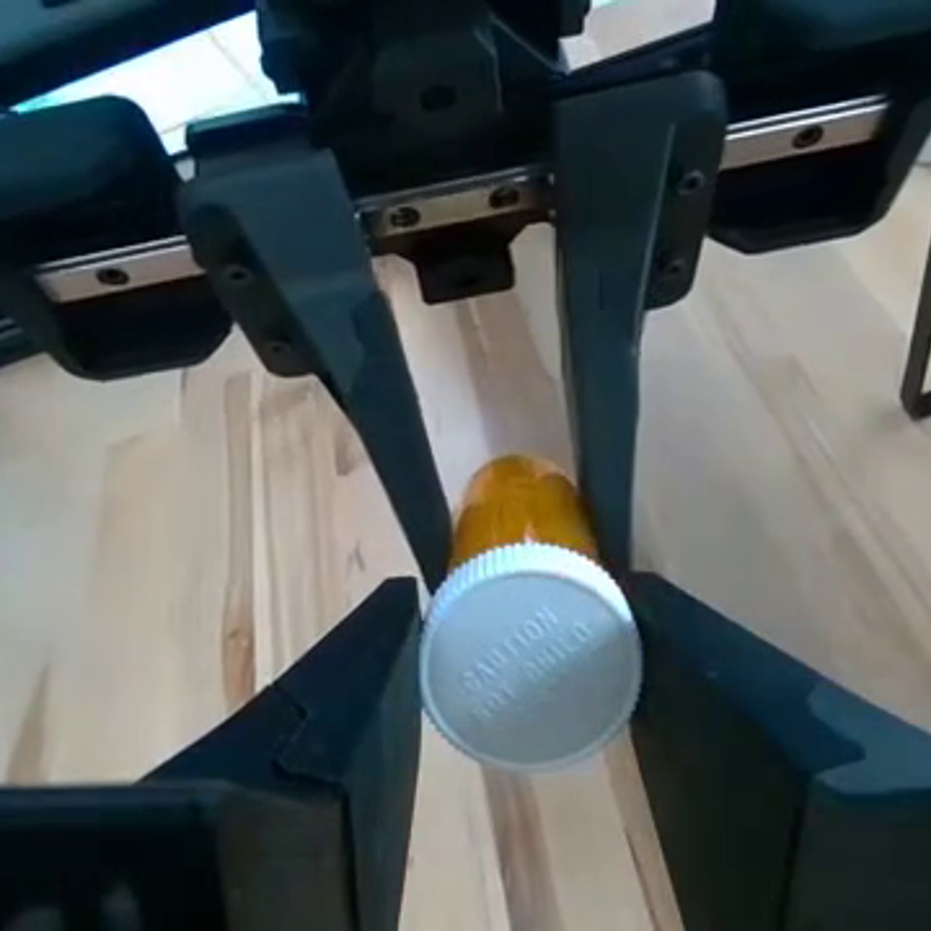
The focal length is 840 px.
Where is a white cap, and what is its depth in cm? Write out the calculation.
Position in the image: (528, 665)
Opposite edges: (530, 544), (530, 769)
Span in pixels = 769 - 544 = 225 px
Physical span: about 2.6 cm
Distance from the camera = focal length * physical span / span in pixels = 840 * 2.6 / 225 = 9.7 cm
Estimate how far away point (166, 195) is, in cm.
15.2
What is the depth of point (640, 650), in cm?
9.1
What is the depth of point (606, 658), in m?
0.092
